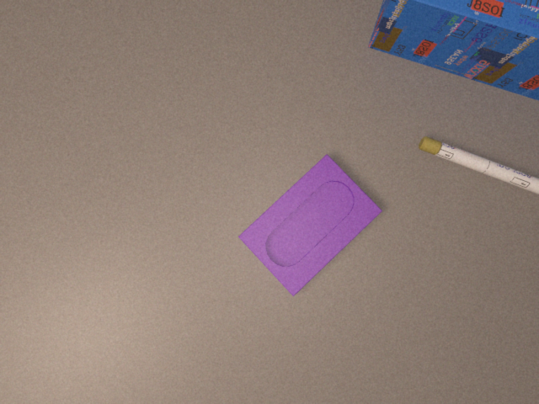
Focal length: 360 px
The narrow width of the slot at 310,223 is 1.1 inches.
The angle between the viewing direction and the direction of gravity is 6°.
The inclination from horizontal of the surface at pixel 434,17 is 90°.
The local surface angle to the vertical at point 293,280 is 90°.
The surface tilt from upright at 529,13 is 90°.
